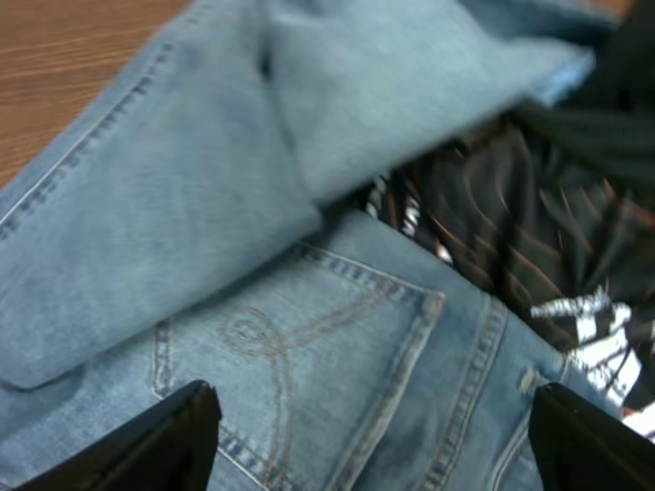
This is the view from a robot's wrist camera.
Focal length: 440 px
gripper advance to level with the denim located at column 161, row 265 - 12.3 centimeters.
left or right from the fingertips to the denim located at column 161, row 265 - Left.
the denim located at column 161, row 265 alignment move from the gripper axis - Left 10.7 centimeters, down 3.0 centimeters.
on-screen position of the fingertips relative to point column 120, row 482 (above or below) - Above.
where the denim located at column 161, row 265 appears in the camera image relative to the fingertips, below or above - Above.
